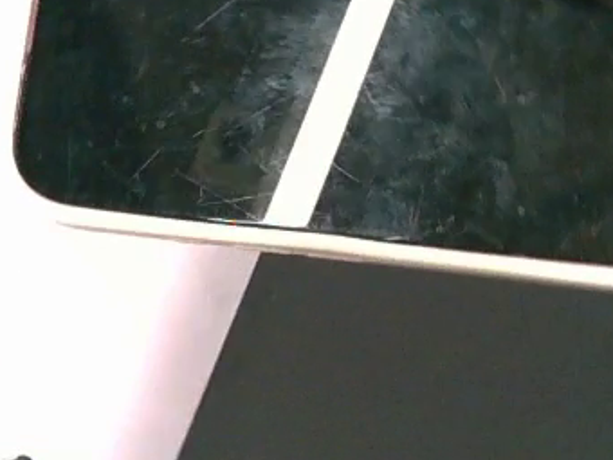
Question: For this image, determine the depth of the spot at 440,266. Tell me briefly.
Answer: 0.132 m.

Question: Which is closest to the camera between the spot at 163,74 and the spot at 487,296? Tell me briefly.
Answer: Pretty sure it's the spot at 163,74.

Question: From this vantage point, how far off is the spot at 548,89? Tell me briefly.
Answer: The spot at 548,89 sits about 0.137 m away.

